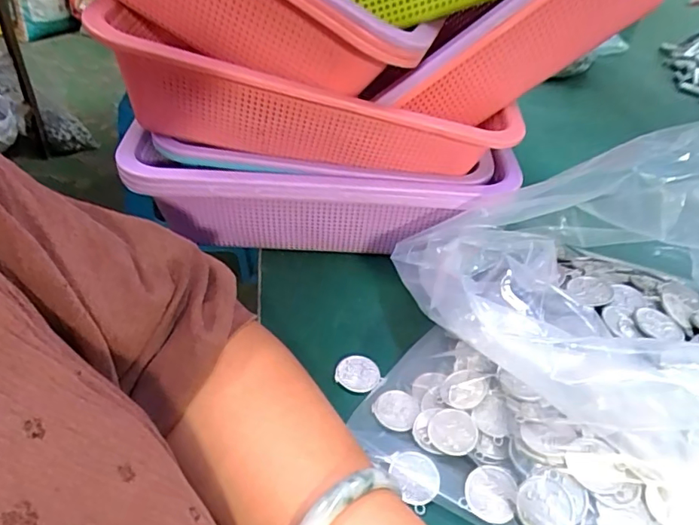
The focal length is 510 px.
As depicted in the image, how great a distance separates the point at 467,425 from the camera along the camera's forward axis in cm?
31.3

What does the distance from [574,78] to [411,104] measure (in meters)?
0.606

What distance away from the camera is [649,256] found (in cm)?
40.6

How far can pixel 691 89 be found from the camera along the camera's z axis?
33.35 inches

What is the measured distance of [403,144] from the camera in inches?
14.39

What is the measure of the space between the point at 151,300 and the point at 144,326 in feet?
0.042

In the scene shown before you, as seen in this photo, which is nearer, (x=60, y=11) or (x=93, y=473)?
(x=93, y=473)

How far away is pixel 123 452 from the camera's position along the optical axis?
0.586 ft

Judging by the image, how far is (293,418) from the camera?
0.252 metres

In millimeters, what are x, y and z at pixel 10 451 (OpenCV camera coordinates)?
(-98, 54, 147)

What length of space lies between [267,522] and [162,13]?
0.293 metres

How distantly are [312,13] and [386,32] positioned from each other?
40mm

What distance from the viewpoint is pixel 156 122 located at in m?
0.359

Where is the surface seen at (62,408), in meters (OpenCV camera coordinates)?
(-0.095, 0.048, 0.170)

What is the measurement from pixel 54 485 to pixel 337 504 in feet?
0.363

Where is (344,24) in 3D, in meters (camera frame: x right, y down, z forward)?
(-0.003, -0.126, 0.273)

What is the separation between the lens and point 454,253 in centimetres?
34.5

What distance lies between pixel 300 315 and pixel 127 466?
0.217m

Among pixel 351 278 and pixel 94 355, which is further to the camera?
pixel 351 278

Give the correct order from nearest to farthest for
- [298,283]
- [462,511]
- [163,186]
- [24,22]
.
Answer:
[462,511]
[163,186]
[298,283]
[24,22]

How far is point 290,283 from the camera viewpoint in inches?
16.31

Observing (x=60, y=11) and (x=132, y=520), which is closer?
(x=132, y=520)

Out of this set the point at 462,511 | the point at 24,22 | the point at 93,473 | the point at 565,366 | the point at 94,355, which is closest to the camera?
the point at 93,473
